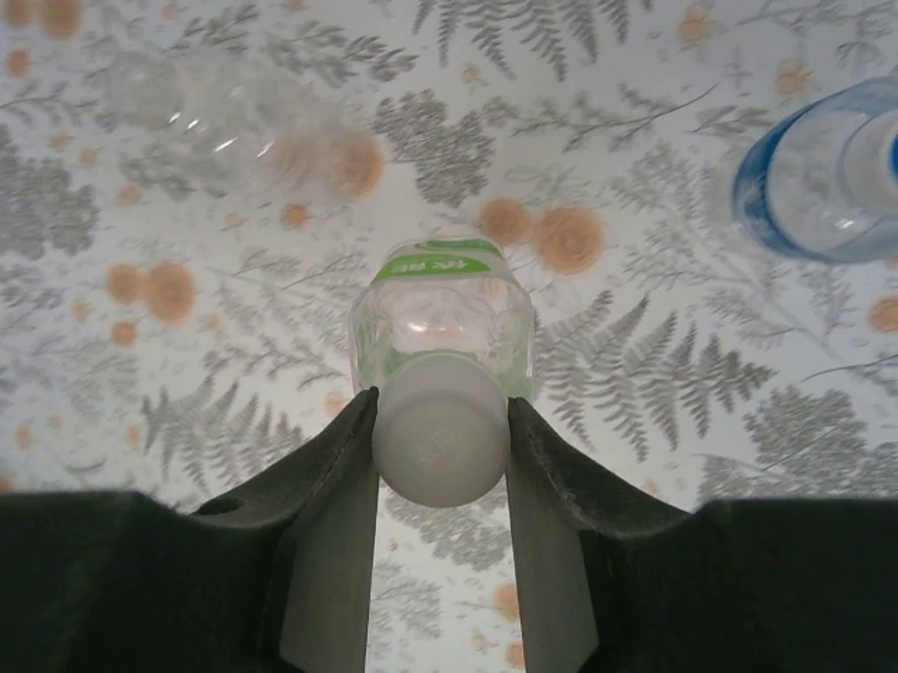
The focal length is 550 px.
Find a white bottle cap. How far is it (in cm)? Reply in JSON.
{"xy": [438, 432], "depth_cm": 12.2}
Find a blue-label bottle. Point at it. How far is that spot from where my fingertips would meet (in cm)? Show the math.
Where the fingertips would meet: pixel (445, 405), depth ≈ 14.9 cm
Blue-label bottle: pixel (829, 175), depth ≈ 17.8 cm
Forward = object depth - fingertip depth = 17.8 - 14.9 = 2.9 cm
Right of the fingertips ≈ 12.5 cm
Down from the fingertips ≈ -7.1 cm
Straight-line distance = √(forward² + right² + down²) = √(2.9² + 12.5² + (-7.1)²) = 14.7 cm
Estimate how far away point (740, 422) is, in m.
0.317
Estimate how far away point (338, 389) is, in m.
0.382
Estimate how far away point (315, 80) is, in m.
0.359
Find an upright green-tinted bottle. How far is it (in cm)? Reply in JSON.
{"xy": [441, 321], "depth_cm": 16.1}
